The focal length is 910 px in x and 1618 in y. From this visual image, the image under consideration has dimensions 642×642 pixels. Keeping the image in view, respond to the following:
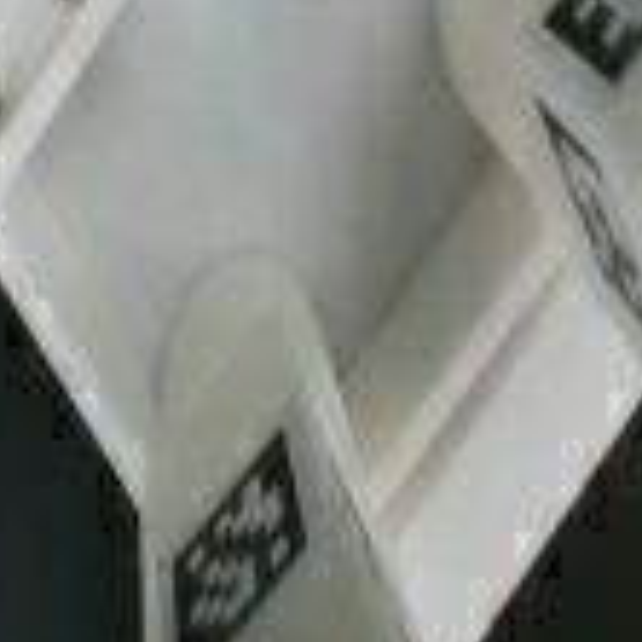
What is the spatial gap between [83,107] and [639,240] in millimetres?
98

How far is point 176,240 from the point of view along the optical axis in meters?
0.172

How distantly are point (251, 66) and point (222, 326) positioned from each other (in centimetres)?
2.8

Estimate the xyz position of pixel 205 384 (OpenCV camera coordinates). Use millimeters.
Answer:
(-20, 6, 155)

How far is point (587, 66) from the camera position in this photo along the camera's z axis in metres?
0.115

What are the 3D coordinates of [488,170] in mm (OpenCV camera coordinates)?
(32, -16, 181)

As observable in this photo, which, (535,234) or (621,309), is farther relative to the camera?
(535,234)

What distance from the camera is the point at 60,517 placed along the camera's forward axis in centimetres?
18.1

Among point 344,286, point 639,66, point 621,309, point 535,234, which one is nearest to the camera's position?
point 639,66

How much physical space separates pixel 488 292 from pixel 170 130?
6.0 centimetres

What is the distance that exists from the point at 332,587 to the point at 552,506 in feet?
0.243

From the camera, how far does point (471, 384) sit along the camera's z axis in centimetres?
16.1

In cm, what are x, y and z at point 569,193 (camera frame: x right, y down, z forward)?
(3.5, -1.0, 13.2)

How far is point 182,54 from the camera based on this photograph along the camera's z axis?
0.165 m

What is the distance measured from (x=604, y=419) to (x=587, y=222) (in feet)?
0.140

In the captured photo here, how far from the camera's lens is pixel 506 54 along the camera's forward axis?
0.134 m

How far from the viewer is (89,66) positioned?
0.531ft

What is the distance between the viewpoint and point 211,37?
16.5 cm

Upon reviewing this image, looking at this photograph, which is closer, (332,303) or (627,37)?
(627,37)

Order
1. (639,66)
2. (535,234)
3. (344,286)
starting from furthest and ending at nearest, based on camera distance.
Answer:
1. (344,286)
2. (535,234)
3. (639,66)

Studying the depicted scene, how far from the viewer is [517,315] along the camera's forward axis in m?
0.160

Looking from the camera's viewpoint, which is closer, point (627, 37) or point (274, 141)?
point (627, 37)

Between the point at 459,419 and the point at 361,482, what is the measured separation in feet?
0.070
